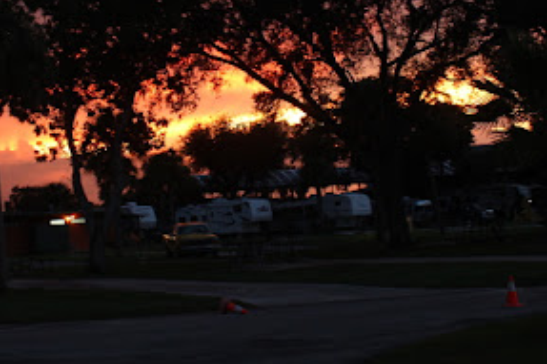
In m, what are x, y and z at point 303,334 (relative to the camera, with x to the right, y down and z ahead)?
(0.52, 2.62, 17.31)

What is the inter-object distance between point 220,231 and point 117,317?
57.1 meters

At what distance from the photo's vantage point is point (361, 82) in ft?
161

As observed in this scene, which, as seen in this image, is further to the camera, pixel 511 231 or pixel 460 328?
pixel 511 231

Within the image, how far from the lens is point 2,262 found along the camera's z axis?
30845 mm

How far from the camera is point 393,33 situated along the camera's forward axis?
4553 cm

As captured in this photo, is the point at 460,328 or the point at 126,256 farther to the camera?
the point at 126,256

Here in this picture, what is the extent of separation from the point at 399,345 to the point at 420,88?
3353cm

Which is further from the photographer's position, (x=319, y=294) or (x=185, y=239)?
(x=185, y=239)

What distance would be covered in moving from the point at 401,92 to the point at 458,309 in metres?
29.3

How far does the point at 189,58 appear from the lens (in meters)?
45.7

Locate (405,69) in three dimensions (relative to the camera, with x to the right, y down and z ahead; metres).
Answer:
(6.37, -5.46, 47.78)

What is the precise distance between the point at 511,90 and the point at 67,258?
5244cm

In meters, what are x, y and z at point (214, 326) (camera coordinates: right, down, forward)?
(-1.15, 2.78, 19.24)

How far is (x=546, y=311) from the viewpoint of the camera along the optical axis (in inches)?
728

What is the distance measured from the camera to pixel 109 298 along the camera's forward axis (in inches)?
1050

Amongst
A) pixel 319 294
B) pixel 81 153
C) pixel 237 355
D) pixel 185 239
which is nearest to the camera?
pixel 237 355

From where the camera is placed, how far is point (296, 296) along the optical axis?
2547 centimetres

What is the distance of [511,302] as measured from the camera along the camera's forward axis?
1995 centimetres

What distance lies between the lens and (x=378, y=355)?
14142 millimetres

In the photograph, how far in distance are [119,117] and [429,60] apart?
595 inches

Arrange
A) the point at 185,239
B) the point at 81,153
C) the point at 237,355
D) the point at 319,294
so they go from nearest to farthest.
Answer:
the point at 237,355, the point at 319,294, the point at 81,153, the point at 185,239

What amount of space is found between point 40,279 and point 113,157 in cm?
596
